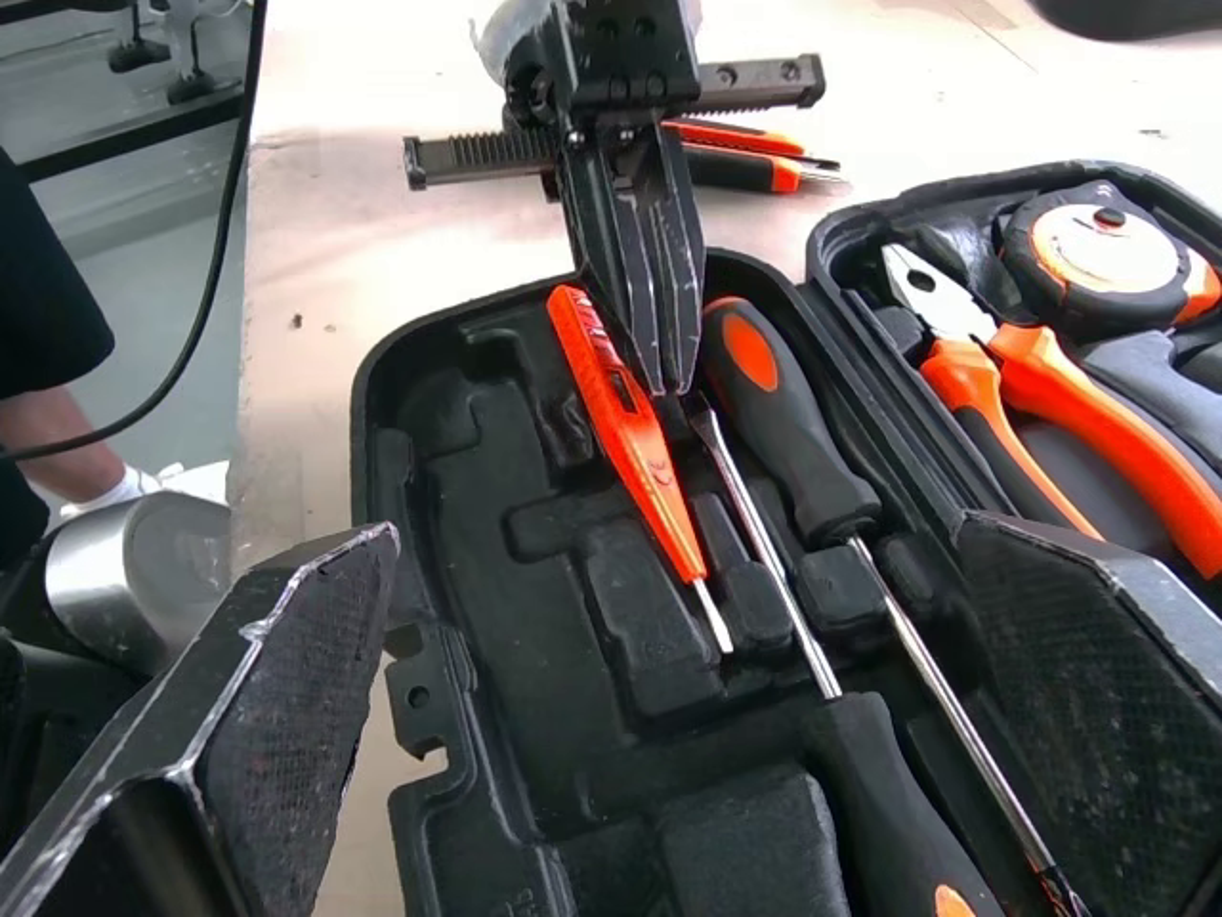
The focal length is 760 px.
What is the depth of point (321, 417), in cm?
24.6
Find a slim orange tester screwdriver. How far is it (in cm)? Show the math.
Location: (636, 444)
Endpoints: (618, 479), (671, 457)
Apparent size = sqrt((671 - 618)^2 + (479 - 457)^2) = 57 px
Real size ≈ 1.5 cm
Distance from the camera = focal length * real size / apparent size = 760 * 1.5 / 57 = 20.0 cm
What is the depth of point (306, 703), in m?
0.074
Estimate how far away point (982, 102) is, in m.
0.322
